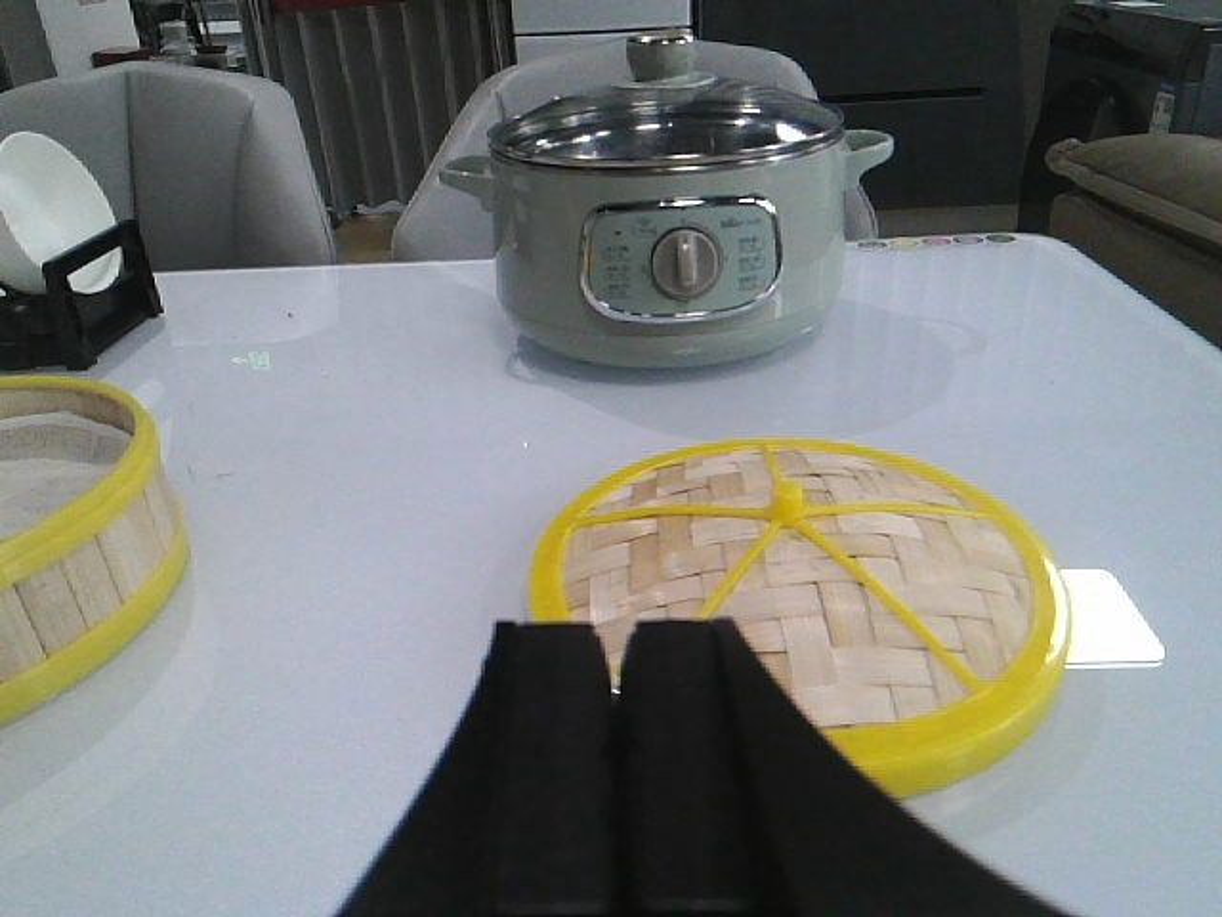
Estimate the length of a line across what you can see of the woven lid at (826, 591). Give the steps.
Real span ≈ 21.4 cm
Opposite edges: (592, 489), (1053, 691)
Span in pixels = √((1053 − 592)² + (691 − 489)²) = 503 px
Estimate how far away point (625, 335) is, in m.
0.581
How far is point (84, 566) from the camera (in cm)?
38.0
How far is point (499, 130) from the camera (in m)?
0.646
